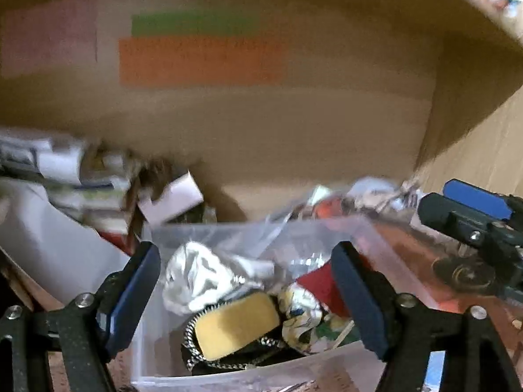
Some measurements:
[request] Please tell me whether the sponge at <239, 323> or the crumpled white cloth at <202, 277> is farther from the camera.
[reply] It's the crumpled white cloth.
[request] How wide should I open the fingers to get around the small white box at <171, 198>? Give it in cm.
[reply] Roughly 3 centimeters.
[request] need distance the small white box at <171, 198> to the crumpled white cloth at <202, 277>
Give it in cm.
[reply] approx 11 centimeters
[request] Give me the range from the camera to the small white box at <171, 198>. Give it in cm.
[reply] I'd estimate 30 centimeters.
